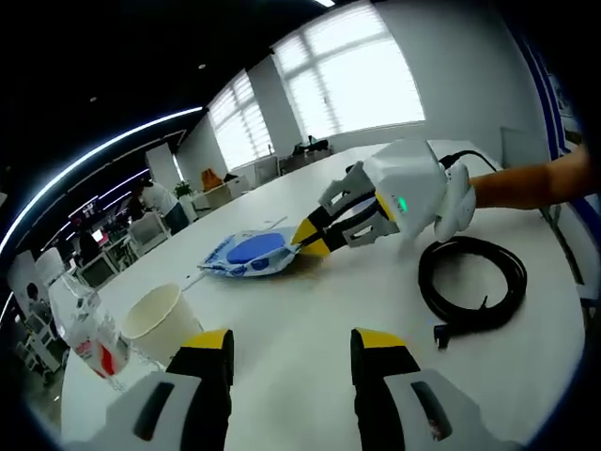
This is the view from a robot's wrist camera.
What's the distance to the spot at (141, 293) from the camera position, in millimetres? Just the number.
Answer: 362
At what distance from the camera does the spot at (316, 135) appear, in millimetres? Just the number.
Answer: 2596
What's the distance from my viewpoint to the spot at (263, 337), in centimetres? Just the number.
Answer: 18
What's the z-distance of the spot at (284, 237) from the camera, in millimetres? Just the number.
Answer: 339
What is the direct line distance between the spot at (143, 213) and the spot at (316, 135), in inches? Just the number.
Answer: 111
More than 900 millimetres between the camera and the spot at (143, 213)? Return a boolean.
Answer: true
